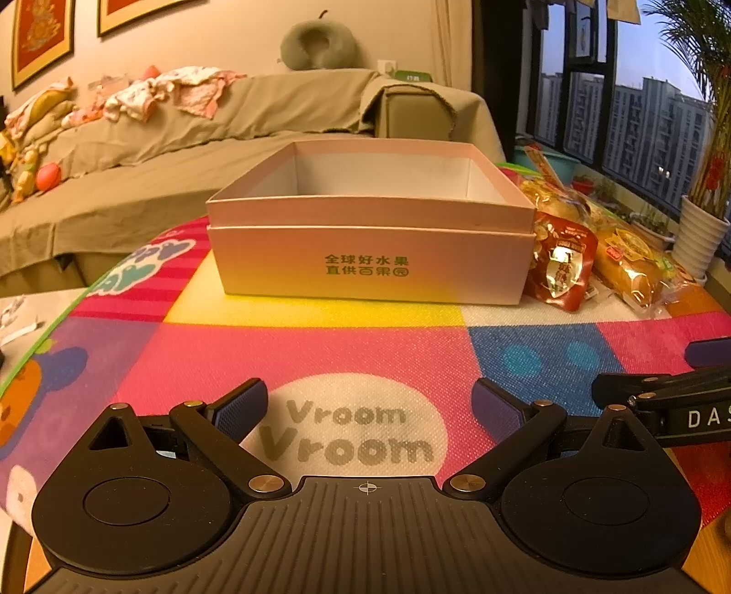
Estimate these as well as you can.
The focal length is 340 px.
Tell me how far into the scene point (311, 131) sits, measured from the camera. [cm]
125.0 cm
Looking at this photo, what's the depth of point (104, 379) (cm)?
16.1 cm
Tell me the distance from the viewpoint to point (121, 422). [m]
0.074 m
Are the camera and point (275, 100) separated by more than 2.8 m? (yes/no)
No
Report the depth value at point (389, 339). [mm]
192 mm
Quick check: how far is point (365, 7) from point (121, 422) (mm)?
1691 mm
